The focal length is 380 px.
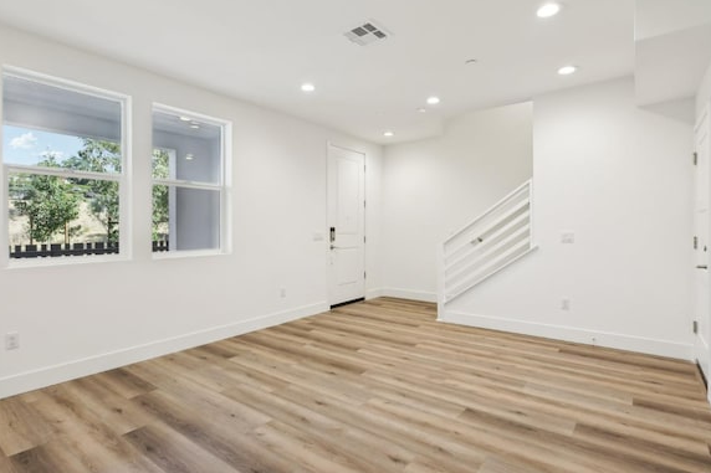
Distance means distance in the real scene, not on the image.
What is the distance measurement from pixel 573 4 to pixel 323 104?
2854 mm

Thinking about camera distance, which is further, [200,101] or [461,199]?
[461,199]

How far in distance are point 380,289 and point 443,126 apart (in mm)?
3078

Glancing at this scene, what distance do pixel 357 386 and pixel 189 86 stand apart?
346 cm

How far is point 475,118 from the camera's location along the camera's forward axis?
20.1 ft

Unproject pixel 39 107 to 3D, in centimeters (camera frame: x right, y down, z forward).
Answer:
(-261, -107, 309)

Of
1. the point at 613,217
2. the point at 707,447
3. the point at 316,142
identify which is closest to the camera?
the point at 707,447

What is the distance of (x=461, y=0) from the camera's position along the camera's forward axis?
102 inches

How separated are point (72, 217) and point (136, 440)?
2.06 meters

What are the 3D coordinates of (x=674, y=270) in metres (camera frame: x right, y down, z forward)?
(3.11, 0.32, 3.84)

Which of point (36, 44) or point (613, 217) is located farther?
point (613, 217)

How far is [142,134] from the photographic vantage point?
3.64 metres

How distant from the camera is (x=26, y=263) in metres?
3.02

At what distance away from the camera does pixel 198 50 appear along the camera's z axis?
3.27m

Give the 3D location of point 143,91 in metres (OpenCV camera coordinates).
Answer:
(-2.05, -1.41, 3.65)

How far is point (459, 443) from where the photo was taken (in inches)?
89.7

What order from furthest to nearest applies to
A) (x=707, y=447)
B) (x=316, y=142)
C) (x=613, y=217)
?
(x=316, y=142), (x=613, y=217), (x=707, y=447)

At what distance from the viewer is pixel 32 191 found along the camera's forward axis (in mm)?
3052

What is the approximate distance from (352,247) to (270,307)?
1.99 metres

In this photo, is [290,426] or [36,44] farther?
[36,44]

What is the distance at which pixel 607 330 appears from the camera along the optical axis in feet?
13.6

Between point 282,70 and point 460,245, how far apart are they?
3409 mm

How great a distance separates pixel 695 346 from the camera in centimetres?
371
